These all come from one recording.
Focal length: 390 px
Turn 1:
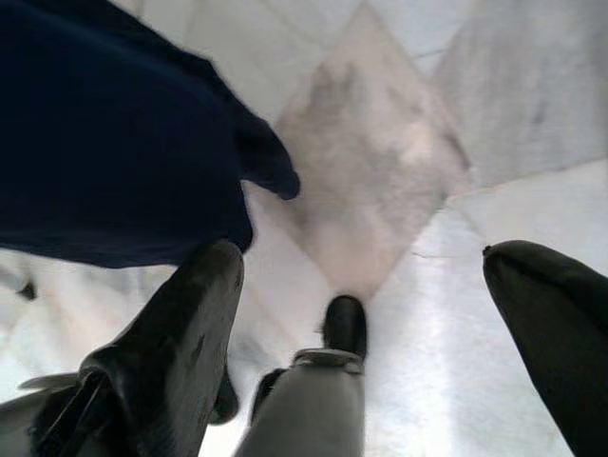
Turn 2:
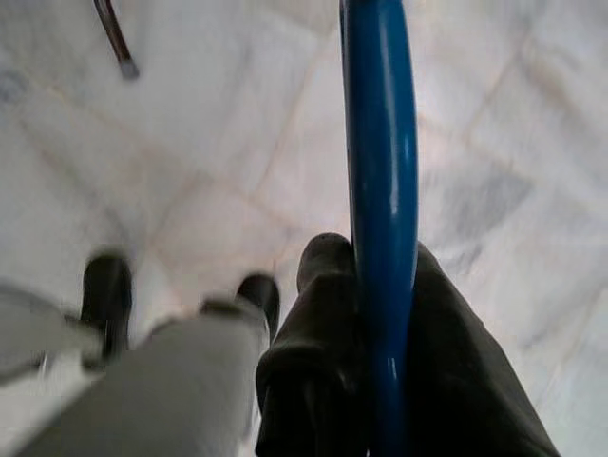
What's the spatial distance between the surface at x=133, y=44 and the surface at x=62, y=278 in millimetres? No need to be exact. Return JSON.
{"estimate_mm": 375}
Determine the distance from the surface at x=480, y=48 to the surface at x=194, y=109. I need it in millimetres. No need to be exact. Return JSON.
{"estimate_mm": 456}
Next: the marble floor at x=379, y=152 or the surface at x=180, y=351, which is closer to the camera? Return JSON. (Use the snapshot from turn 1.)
{"estimate": "surface at x=180, y=351"}
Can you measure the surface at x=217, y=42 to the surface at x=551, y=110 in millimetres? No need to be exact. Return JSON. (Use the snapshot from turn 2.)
{"estimate_mm": 535}
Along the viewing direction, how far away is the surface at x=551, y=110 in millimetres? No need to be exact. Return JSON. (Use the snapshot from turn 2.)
{"estimate_mm": 600}
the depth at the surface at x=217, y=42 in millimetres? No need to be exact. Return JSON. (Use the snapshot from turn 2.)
{"estimate_mm": 586}
